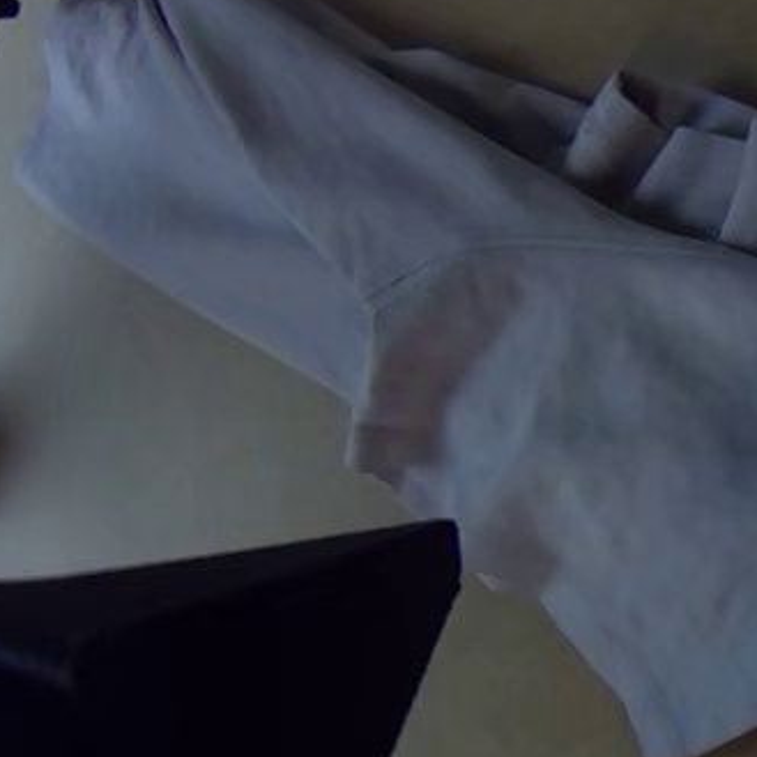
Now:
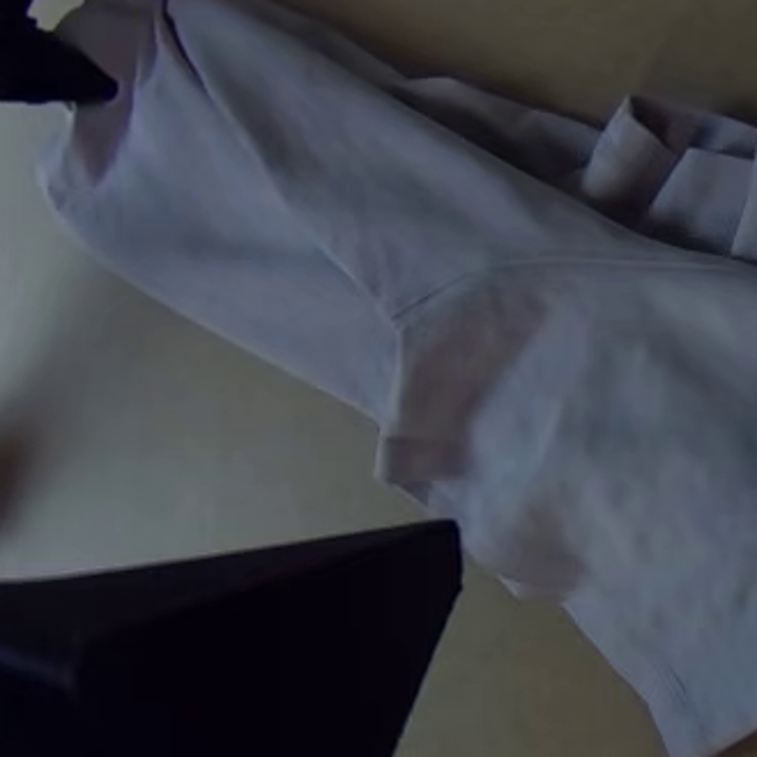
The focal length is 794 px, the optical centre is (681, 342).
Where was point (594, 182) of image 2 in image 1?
[579, 161]
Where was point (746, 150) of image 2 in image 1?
[739, 131]
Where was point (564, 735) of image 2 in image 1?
[541, 732]
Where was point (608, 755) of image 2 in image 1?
[585, 754]
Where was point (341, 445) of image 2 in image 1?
[318, 428]
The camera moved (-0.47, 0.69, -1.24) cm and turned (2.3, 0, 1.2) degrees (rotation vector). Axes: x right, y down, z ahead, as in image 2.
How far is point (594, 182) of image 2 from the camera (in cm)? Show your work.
Same point in image 1: (579, 161)
Lens distortion: small
With the camera's turn undone = (579, 161) rotated by (-2.3, 0, -1.2) degrees = (576, 196)
Shift in x = 576 - 594 = -18 px
Pixels from centre = 576 - 681 = -105 px
Depth = (focal length × move right - pixels from centre × move ahead) / shift = (794 × (-0.47) - (-105) × (-1.24)) / (-18) = (-373.18 - 130.2) / (-18) = -503.38 / (-18) = 28.0 cm
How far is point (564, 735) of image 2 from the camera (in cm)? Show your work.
Same point in image 1: (541, 732)
Lens distortion: too large to triangulate
Depth by eye ≈ 26.8 cm
